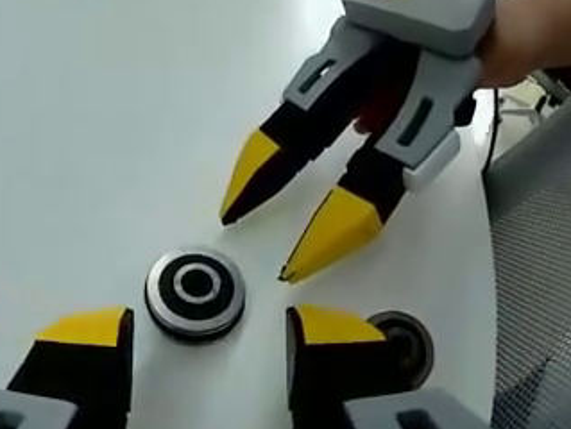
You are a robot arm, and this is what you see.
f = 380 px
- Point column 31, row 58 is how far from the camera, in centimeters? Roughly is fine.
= 25
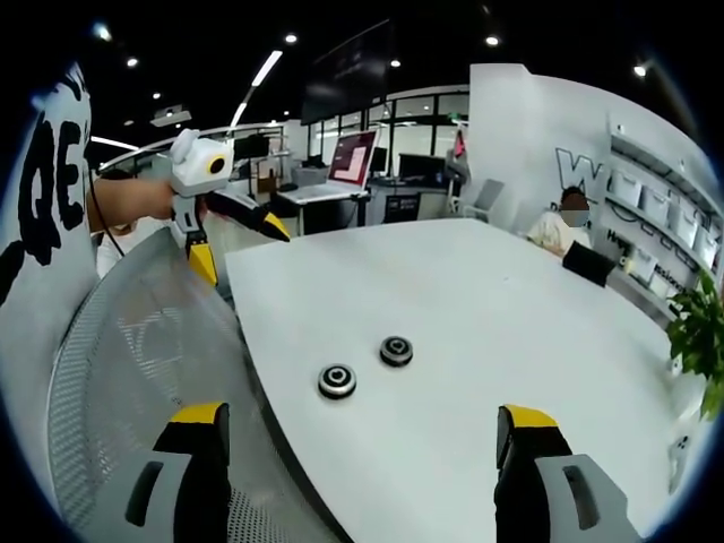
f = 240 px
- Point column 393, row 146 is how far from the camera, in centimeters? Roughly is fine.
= 352
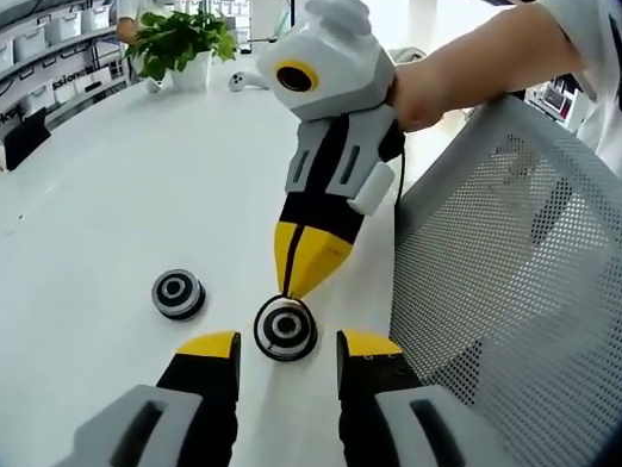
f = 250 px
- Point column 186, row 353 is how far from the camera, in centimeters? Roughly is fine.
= 8
